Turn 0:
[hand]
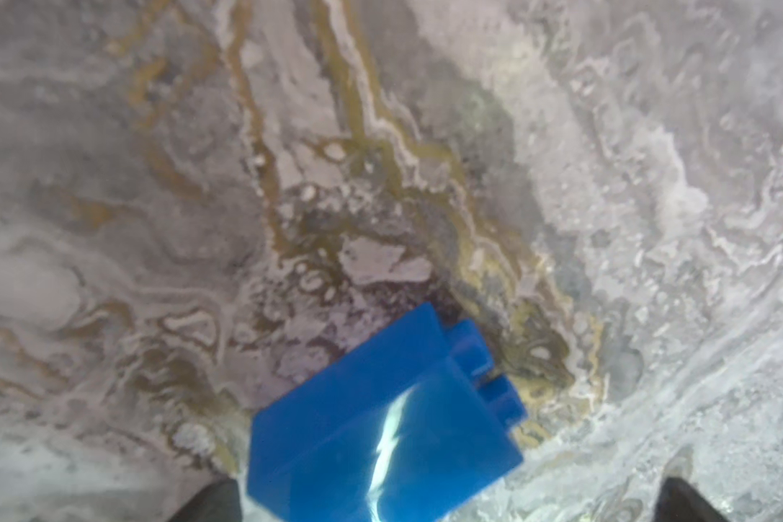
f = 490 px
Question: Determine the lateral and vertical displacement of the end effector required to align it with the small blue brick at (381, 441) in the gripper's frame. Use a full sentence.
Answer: Before approaching the small blue brick at (381, 441), the arm must first move 1.1 centimetres to the left and 2.3 centimetres up.

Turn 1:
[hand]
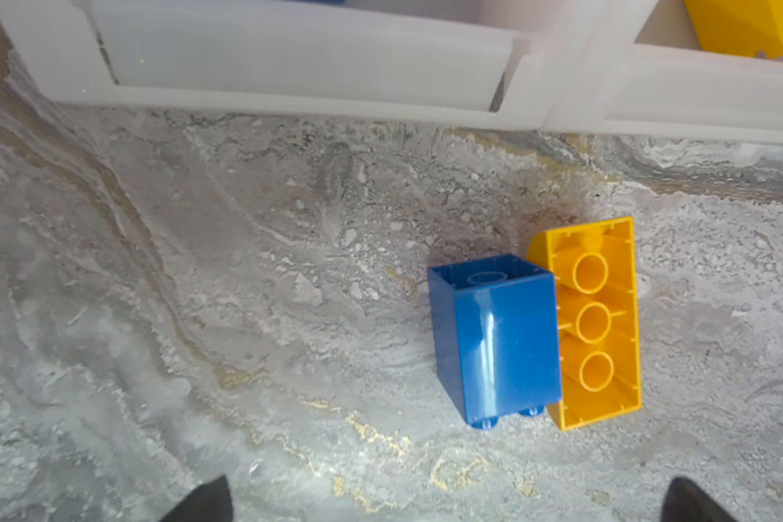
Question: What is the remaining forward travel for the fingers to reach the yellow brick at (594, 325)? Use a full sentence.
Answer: Counting only the direction the gripper points, the yellow brick at (594, 325) is ahead of the jaw tips by 7.1 centimetres.

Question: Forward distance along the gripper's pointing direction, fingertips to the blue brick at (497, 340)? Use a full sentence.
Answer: In the pointing direction, the distance still to close between the jaws and the blue brick at (497, 340) is 5.0 centimetres.

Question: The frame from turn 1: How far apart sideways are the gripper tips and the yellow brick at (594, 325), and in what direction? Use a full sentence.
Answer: With respect to the gripper tips, the lateral displacement of the yellow brick at (594, 325) is 5.0 centimetres to the right.

